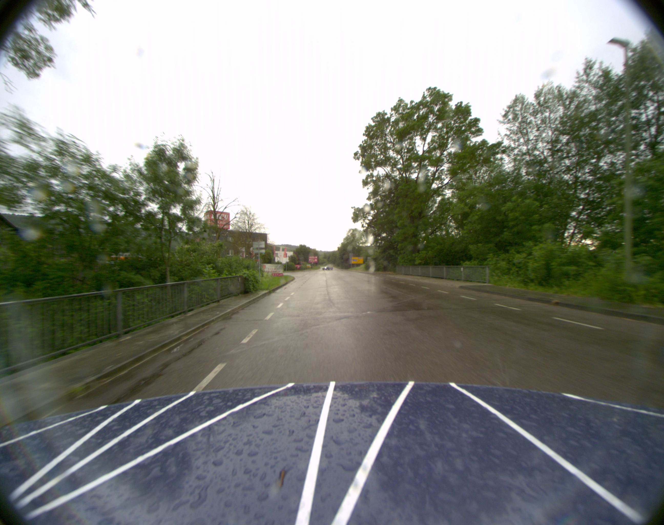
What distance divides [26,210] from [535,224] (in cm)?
2316

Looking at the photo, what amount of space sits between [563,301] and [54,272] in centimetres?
1879

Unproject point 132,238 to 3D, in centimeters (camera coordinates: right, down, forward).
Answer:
(-854, -111, 991)

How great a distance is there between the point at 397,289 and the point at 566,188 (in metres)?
18.3

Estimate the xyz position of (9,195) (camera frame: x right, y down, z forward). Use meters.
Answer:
(-4.65, -0.99, 3.34)

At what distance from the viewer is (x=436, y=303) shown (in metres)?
8.97

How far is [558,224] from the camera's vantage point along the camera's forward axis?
60.6ft

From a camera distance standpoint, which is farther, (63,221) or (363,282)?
(363,282)

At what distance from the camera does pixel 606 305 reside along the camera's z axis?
290 inches

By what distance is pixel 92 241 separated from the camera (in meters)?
9.35

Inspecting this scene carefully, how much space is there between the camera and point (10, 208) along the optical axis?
3.41 m

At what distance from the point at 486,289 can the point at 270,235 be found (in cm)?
2743

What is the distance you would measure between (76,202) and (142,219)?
2372 millimetres

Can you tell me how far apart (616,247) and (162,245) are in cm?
2059

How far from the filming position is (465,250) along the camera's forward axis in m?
26.0

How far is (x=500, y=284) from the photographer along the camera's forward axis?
12149 mm

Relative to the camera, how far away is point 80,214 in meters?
7.29

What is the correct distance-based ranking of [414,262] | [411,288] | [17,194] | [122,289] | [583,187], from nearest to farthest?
[17,194] < [122,289] < [411,288] < [583,187] < [414,262]

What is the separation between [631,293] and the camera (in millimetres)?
6908

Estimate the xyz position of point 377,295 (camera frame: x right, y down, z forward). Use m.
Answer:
(2.21, 1.50, 11.71)

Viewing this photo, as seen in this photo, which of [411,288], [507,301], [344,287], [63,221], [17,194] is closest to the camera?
[17,194]

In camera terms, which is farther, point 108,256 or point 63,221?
point 108,256

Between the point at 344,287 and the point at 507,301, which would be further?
the point at 344,287
